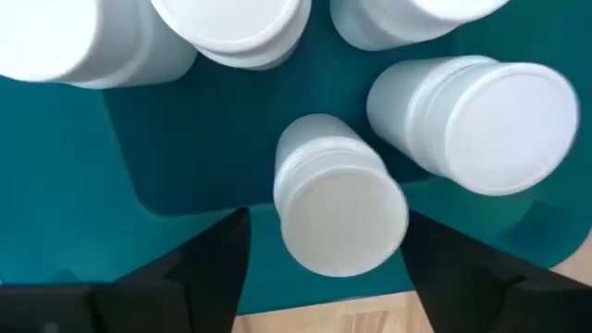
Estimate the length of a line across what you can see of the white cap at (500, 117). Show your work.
Actual size ≈ 3.6 cm
Edges: (500, 64), (500, 194)
Apparent size = 194 − 64 = 130 px
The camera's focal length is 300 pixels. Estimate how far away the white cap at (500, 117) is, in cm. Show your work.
Distance = focal length × actual size ÷ apparent size = 300 × 3.6 ÷ 130 = 8.3 cm
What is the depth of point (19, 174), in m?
0.099
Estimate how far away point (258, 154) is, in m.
0.152
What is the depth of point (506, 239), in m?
0.111
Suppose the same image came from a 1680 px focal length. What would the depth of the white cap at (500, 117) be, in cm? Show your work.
Distance = focal length × actual size ÷ apparent size = 1680 × 3.6 ÷ 130 = 46.5 cm
